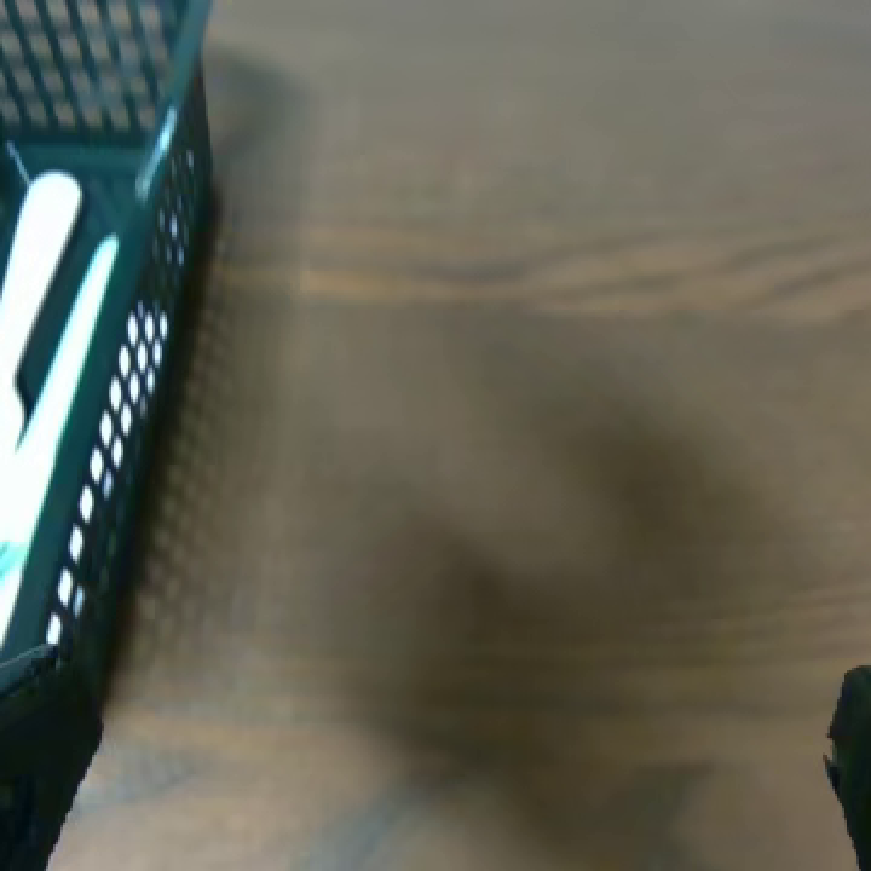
gripper has to go right for the black basket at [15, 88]?
(A) No
(B) Yes
A
Estimate the vertical offset, in the tool frame, from the end-effector axis to the black basket.
(A) 7cm up
(B) 7cm down
A
From the fingertips, how far forward (along the gripper axis) is the black basket?
(A) 43cm
(B) 29cm
(C) 20cm
(D) 13cm
B
